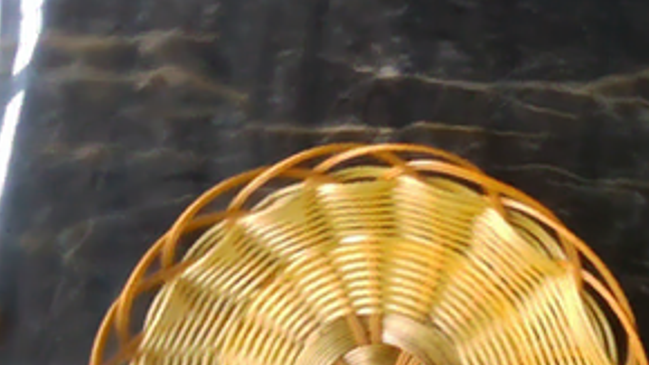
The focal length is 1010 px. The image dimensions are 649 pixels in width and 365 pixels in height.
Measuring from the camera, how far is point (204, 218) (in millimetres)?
396

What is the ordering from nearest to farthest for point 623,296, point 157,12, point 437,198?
1. point 623,296
2. point 437,198
3. point 157,12

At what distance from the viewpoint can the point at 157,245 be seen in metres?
0.403

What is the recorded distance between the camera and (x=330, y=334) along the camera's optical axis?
41.7 cm

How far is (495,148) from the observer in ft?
1.364

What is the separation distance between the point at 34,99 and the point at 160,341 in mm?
122

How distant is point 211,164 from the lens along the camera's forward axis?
43.9 cm

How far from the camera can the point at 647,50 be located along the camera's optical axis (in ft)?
1.325

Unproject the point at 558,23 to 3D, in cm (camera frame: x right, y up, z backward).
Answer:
(9.7, 6.6, -41.1)

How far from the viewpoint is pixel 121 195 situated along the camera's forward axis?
1.463ft

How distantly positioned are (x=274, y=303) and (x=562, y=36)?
162 millimetres

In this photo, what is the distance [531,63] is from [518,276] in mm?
89

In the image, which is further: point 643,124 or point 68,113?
point 68,113

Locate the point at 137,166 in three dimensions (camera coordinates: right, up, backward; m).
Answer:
(-0.079, 0.007, -0.445)

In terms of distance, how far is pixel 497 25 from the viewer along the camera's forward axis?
16.36 inches

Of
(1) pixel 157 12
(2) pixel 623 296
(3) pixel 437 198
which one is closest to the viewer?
(2) pixel 623 296

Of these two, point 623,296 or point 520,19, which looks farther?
point 520,19

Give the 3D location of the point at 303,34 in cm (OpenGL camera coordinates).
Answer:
(-0.9, 6.2, -43.1)

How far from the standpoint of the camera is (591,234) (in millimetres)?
408

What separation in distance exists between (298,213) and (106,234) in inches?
3.60

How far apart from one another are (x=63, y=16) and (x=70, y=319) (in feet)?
0.423

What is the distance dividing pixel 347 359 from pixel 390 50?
12.9 cm

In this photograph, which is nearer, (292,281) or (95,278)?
(292,281)
